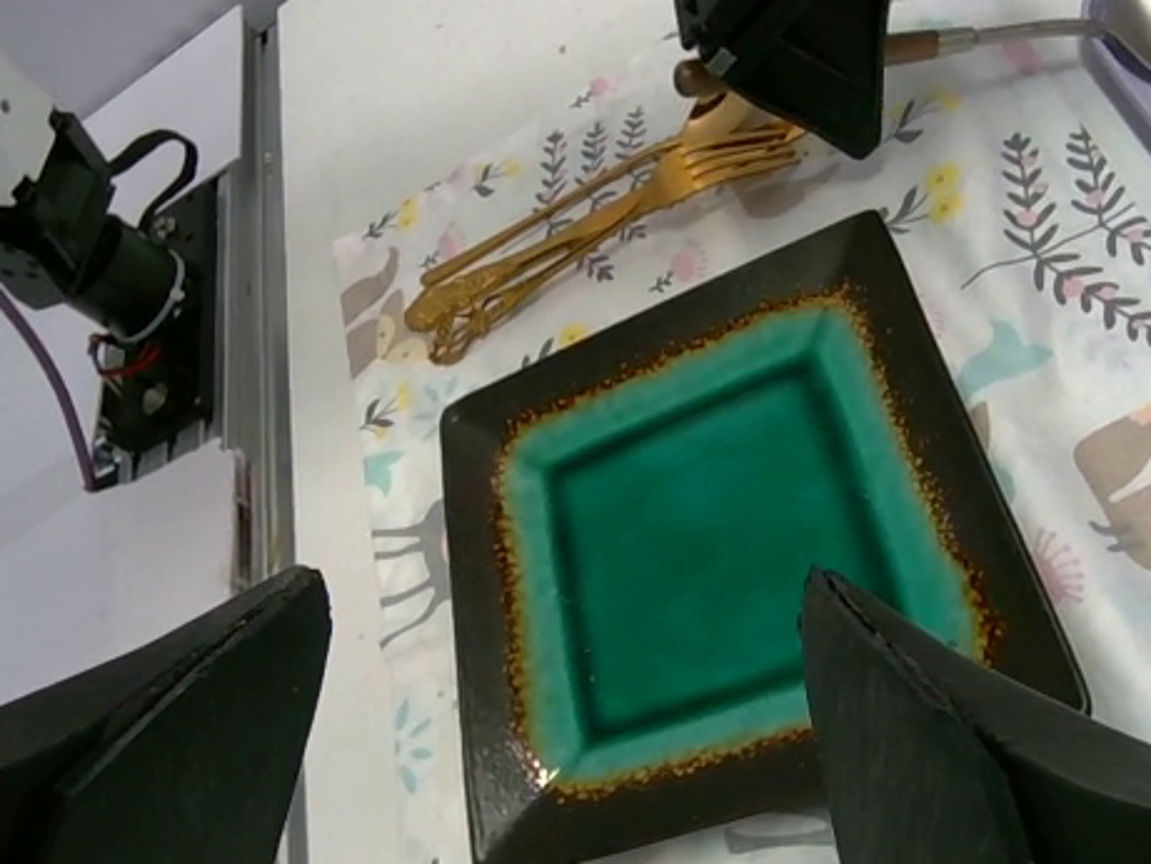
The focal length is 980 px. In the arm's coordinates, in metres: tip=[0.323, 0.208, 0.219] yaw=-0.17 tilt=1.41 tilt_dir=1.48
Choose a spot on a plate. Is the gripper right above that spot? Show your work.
Plate: at (650, 488)
Spot straight below the gripper: (870, 812)
Gap right in the picture ≈ -0.069 m
Gap up in the picture ≈ 0.128 m
Picture right, in the arm's axes = (cos(yaw), sin(yaw)) = (cos(-0.17), sin(-0.17)) = (0.986, -0.169)
Picture up, in the arm's axes = (-sin(yaw), cos(yaw)) = (0.169, 0.986)
Move = gap right × picture right + gap up × picture up = -0.069 × (0.986, -0.169) + 0.128 × (0.169, 0.986) = (-0.046, 0.138) m
Goal = tip + move = (0.323, 0.208) + (-0.046, 0.138) = (0.277, 0.346) m
Length of the move = √((-0.046)² + 0.138²) = 0.145 m
Lined up (within 0.02 m)? 0.145 ≥ 0.02, so no
